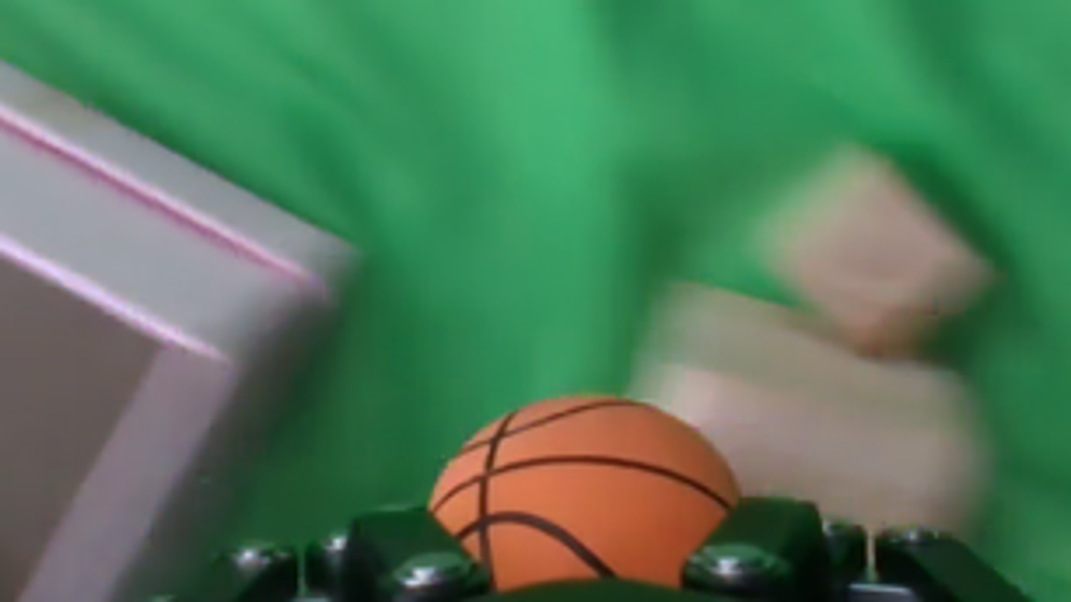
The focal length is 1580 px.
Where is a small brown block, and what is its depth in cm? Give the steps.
Location: (862, 246)
Edge pixels: (823, 310), (925, 208)
Size in the image = sqrt((925 - 823)^2 + (310 - 208)^2) = 144 px
Physical size: about 3.0 cm
Depth = focal length * physical size / size in the image = 1580 * 3.0 / 144 = 32.9 cm
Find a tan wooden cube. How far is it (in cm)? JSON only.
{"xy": [848, 432], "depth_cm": 30.6}
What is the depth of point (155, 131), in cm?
36.3
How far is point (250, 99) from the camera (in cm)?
36.2
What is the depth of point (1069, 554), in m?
0.363
